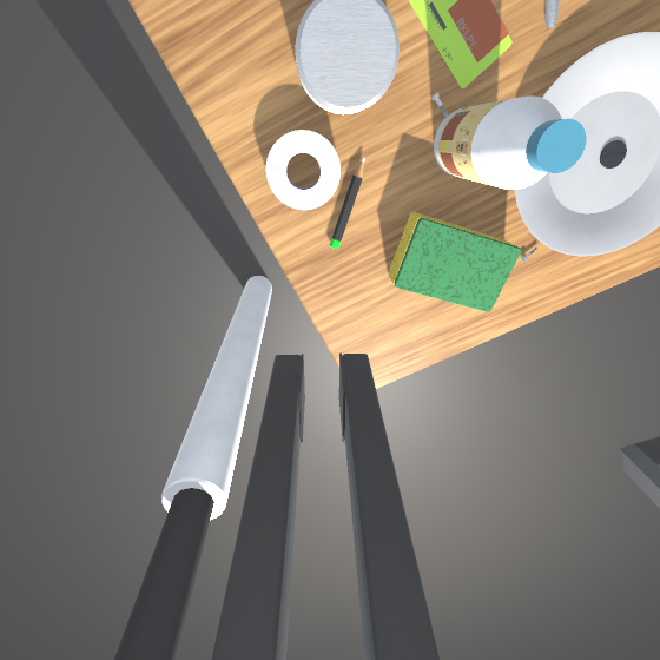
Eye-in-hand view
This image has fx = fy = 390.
What distance is the spot at (76, 548) from the camera at? Round it.
around 185 cm
In terms of distance to the camera, which is greater: the sponge at (451, 263) or the bottle at (508, 143)?
the sponge
i need the depth for the pencil at (347, 206)
Round it.
around 39 cm
how far away is the spot at (183, 275) from the camera in this shot
Round it.
around 129 cm
Estimate the distance from the camera to the can at (347, 53). Round it.
around 31 cm
